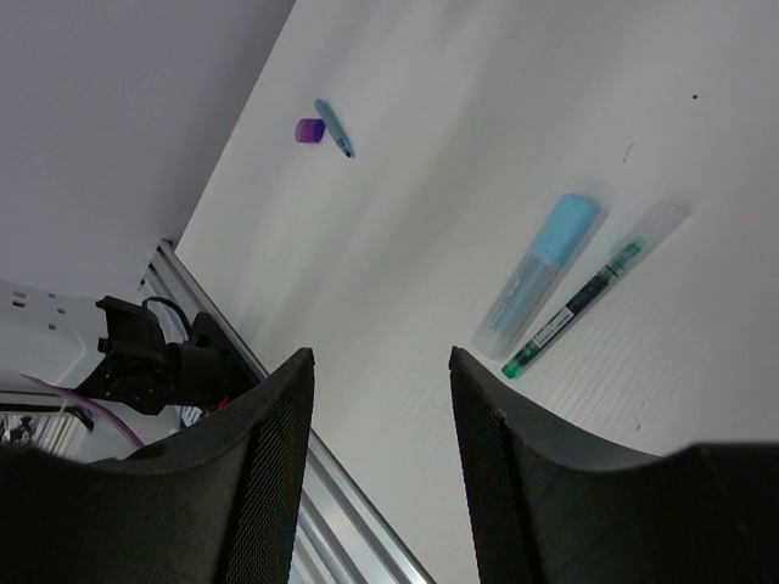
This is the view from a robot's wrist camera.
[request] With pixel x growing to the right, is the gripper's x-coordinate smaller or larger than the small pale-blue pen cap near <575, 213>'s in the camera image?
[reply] Smaller
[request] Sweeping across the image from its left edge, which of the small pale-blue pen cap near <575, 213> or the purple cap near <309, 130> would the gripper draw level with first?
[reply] The purple cap
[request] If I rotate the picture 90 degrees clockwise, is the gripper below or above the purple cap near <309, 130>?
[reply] Below
